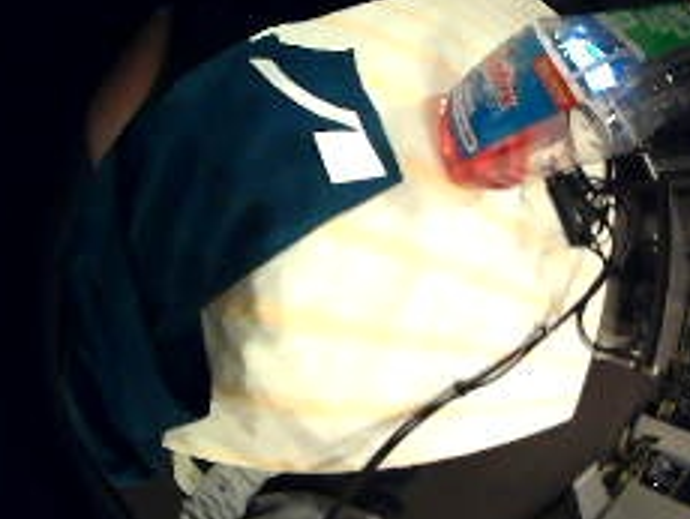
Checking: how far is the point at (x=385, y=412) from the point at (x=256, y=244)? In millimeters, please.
The distance is about 166 millimetres.
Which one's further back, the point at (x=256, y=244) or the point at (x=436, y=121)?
The more distant is the point at (x=436, y=121).
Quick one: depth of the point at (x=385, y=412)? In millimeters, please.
It's about 183 millimetres away.
